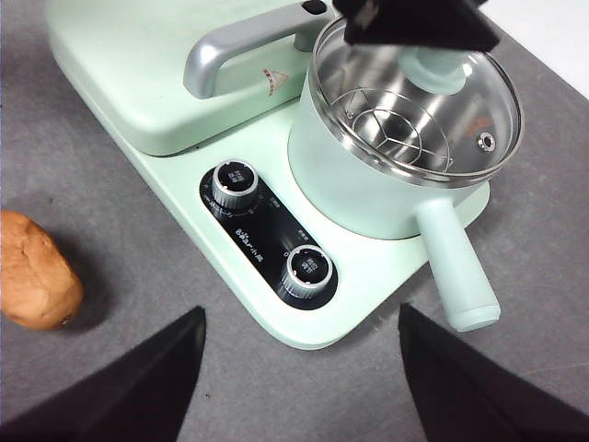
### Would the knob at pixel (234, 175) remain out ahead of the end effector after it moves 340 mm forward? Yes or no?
no

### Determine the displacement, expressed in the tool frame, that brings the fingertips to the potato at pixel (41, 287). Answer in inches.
The hand-frame displacement from the fingertips to the potato at pixel (41, 287) is 6.6 in left, 2.6 in down and 5.1 in forward.

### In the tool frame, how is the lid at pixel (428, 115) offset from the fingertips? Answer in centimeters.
Using the gripper's own axes, the move from the fingertips to the lid at pixel (428, 115) is 10.3 cm right, 2.8 cm up and 24.5 cm forward.

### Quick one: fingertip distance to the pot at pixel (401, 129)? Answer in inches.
About 10.4 in.

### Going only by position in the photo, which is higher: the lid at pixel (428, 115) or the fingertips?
The lid at pixel (428, 115) is higher in the photo.

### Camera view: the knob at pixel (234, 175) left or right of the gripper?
My answer: left.

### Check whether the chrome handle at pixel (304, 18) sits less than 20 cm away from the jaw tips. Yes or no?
no

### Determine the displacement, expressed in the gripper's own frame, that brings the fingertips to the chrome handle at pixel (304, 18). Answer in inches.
Go 0.1 in right, 4.0 in up and 10.2 in forward.

